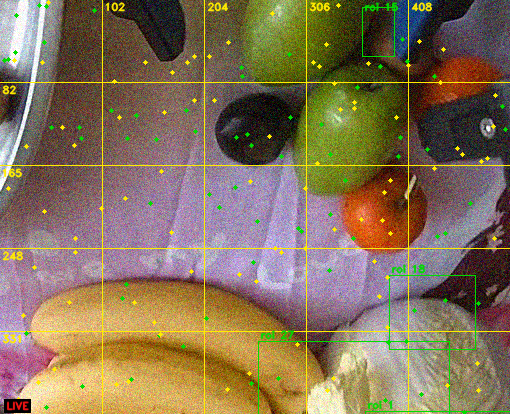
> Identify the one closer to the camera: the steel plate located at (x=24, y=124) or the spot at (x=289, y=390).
the steel plate located at (x=24, y=124)
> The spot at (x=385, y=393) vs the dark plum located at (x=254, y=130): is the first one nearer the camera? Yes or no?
no
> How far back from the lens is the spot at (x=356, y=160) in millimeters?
128 mm
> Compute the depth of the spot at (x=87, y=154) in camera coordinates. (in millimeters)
151 mm
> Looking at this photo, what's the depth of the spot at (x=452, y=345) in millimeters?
172 mm
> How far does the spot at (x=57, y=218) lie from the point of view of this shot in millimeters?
168 mm
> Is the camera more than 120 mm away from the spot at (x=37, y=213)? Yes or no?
yes
